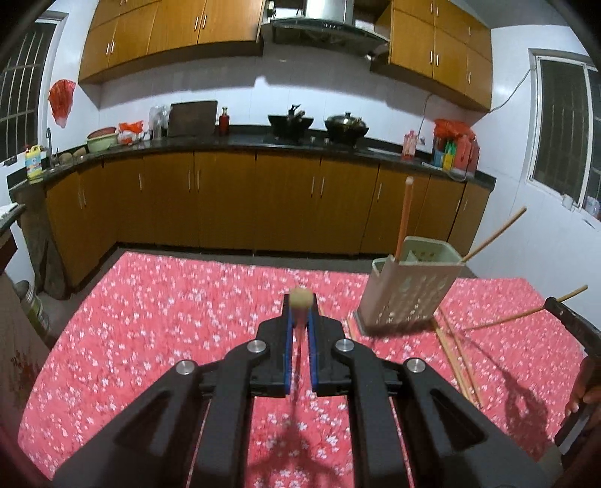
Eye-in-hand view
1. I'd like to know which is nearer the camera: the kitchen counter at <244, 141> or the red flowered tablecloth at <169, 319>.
the red flowered tablecloth
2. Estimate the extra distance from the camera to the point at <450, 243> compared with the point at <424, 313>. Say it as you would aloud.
one hundred thirty-seven centimetres
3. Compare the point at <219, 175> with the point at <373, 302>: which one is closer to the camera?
the point at <373, 302>
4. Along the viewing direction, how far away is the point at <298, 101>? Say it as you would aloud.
one hundred fifty-eight centimetres
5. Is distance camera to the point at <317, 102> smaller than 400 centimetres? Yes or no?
yes
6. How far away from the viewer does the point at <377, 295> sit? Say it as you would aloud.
twenty-nine centimetres
